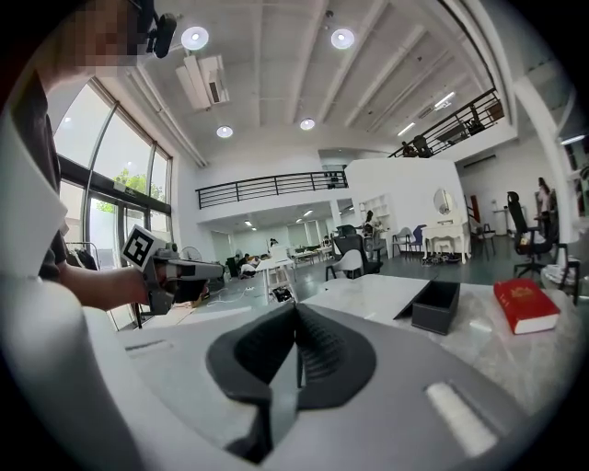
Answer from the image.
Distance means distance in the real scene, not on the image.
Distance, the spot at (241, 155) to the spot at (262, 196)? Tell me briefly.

They're about 2.12 m apart.

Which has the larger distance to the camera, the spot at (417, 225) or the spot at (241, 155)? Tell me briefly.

The spot at (241, 155), I'd say.

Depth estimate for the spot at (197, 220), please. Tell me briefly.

I'd say 4.45 m.

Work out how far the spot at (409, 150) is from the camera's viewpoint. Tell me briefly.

Approximately 4.08 m.

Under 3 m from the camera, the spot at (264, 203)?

No.

